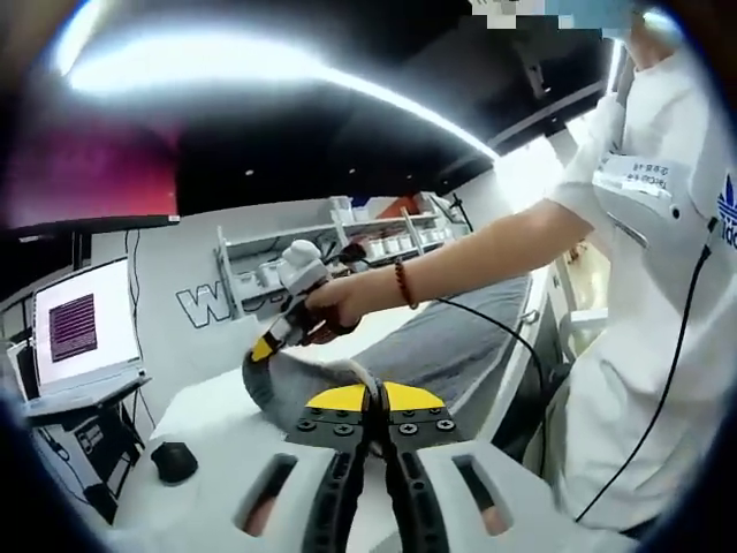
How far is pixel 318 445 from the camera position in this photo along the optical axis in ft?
0.20

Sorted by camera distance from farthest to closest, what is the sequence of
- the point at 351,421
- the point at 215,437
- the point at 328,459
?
1. the point at 215,437
2. the point at 351,421
3. the point at 328,459

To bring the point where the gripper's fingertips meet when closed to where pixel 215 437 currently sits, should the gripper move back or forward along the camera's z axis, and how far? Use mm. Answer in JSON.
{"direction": "forward", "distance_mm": 139}

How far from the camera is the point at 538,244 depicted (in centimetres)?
24.7

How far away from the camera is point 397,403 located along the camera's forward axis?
3.44 inches

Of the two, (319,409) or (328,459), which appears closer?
(328,459)

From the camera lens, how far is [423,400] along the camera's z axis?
8.9 centimetres

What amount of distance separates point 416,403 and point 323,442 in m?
0.04

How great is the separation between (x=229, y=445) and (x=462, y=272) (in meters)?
0.40

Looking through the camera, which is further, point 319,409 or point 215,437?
point 215,437

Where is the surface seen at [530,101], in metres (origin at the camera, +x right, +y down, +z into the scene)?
(2.031, -2.243, 2.025)

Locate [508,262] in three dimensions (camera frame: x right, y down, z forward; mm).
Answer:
(166, -17, 265)

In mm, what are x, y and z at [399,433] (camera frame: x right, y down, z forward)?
(9, 52, 68)

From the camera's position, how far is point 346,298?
0.33m

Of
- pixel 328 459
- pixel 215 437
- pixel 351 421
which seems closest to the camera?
pixel 328 459

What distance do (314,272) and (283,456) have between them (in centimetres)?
30.8

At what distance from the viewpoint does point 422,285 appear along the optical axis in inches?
12.08

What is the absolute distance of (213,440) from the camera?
0.817 feet

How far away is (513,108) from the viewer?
2210 millimetres

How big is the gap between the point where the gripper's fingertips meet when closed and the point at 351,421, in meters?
0.05

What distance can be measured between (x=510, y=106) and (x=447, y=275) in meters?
3.30

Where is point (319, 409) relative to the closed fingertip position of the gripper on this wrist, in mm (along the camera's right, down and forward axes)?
(-18, 1, -43)

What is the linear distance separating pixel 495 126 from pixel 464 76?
3.833 ft

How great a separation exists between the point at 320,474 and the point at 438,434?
0.04m

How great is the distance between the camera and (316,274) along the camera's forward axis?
351 mm
